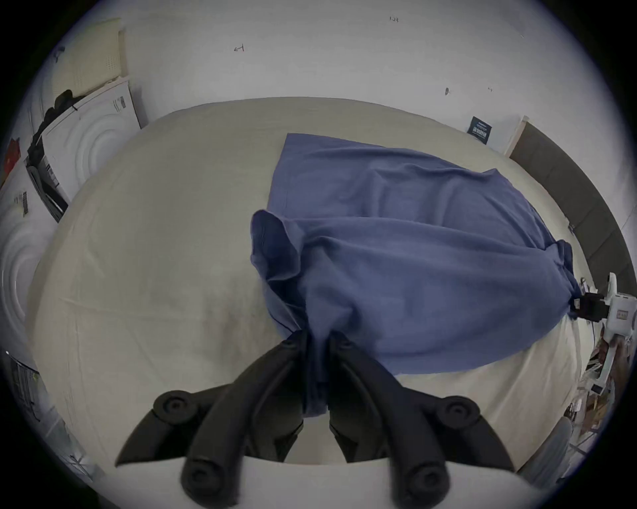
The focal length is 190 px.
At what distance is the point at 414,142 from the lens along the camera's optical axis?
0.35 meters

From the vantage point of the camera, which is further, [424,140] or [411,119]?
[411,119]

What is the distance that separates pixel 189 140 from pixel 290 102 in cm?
40.1

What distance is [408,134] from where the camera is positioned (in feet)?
1.28

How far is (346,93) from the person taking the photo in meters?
0.64

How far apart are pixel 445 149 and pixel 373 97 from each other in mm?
525

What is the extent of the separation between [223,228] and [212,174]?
0.11 metres

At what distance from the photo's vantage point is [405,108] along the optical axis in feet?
2.18

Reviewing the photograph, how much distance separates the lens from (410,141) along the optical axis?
0.36m

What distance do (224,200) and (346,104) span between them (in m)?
0.65

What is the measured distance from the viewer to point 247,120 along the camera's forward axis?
14.79 inches

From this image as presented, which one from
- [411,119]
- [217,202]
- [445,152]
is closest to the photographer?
[217,202]

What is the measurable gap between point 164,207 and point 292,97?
0.73 m

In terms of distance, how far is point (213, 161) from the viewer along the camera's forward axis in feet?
0.82

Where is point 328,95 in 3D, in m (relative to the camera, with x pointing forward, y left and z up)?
(0.645, -0.042, 0.717)

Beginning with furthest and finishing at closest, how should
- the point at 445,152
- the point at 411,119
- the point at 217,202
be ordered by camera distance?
1. the point at 411,119
2. the point at 445,152
3. the point at 217,202

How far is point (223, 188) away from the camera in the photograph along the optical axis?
0.21 m

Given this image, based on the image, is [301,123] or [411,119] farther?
[411,119]

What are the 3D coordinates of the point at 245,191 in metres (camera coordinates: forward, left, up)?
(0.209, 0.090, 0.078)

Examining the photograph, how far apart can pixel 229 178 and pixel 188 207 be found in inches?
2.61

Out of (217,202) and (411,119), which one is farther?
(411,119)

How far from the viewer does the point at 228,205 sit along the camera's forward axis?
0.644 ft

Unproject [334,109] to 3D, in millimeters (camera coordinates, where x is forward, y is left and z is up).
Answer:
(470, -49, 453)
